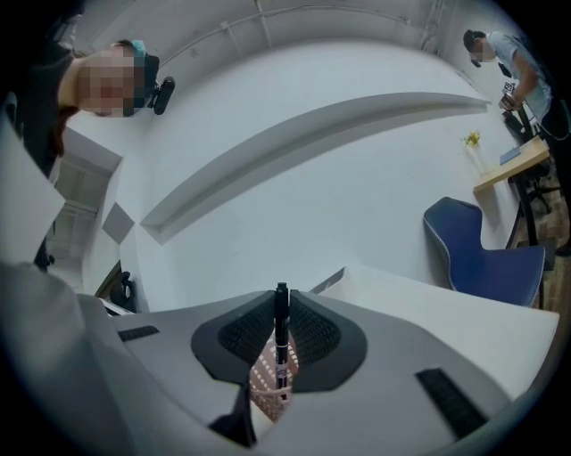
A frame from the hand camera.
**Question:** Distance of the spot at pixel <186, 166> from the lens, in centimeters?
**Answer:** About 62.4cm

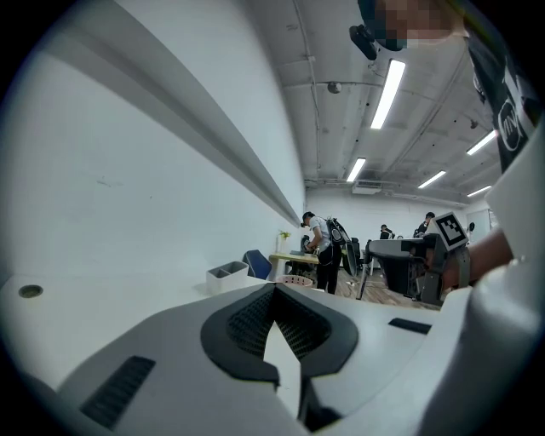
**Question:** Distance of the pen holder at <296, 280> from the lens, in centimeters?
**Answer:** About 32.2cm

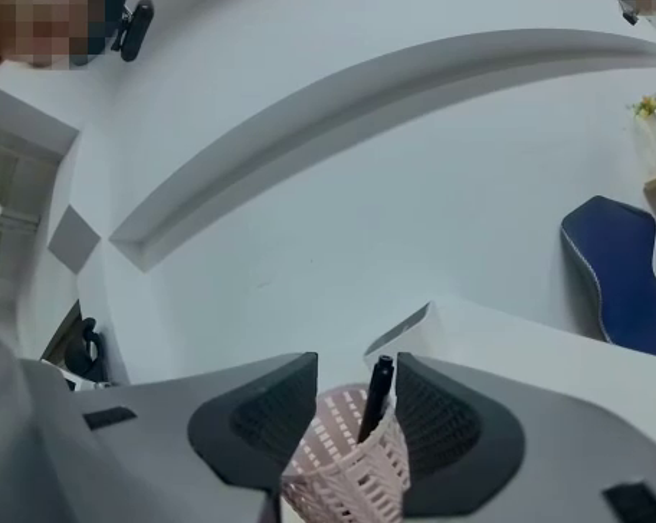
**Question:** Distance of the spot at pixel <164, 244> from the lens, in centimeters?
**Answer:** About 84.6cm

